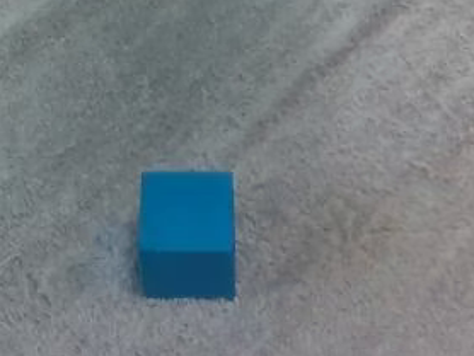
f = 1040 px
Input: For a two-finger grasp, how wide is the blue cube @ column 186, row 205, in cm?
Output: Approximately 4 cm.
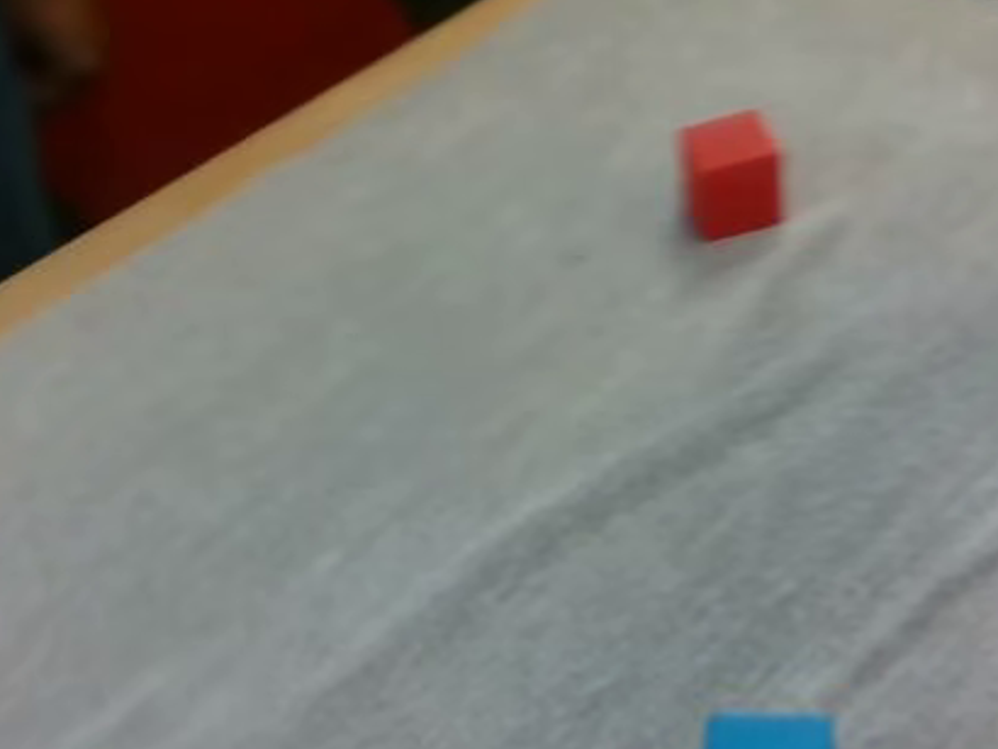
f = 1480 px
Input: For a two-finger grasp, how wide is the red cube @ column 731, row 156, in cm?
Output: Approximately 4 cm.
